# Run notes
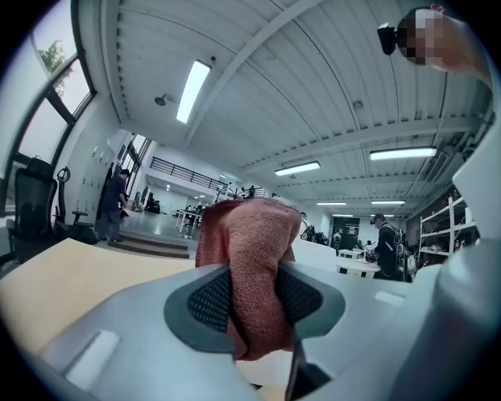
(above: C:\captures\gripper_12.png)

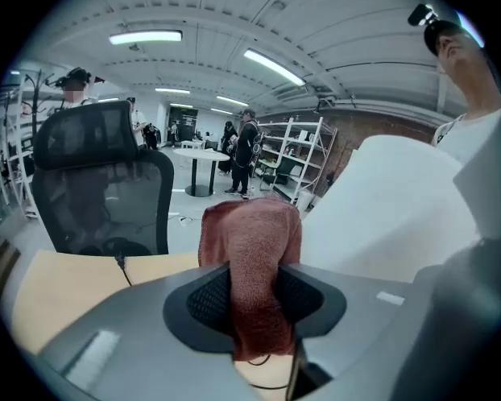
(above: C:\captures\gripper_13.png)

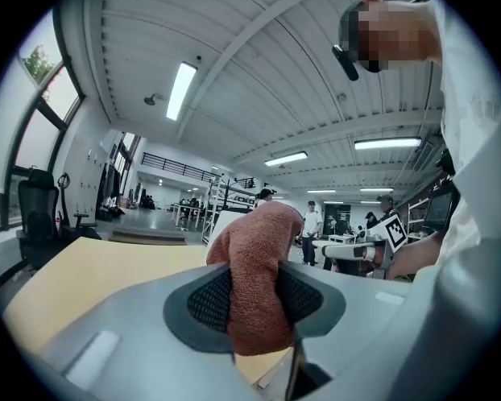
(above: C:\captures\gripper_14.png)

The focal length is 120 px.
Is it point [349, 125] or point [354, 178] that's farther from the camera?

point [354, 178]

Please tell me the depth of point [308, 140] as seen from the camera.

7.0 ft

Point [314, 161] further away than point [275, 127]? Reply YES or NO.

YES

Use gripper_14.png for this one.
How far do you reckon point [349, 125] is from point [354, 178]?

9.5 ft

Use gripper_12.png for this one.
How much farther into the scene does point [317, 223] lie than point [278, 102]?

10.1 ft

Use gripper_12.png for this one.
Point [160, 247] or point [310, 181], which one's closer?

point [160, 247]

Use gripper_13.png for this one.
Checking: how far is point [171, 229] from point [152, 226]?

4.0 ft

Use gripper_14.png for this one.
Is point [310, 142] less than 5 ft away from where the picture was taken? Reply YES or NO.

NO

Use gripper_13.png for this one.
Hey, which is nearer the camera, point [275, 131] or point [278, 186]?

point [278, 186]

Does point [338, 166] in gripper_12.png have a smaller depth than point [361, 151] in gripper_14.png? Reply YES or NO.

NO

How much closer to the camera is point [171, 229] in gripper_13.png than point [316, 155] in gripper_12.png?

3.9 ft

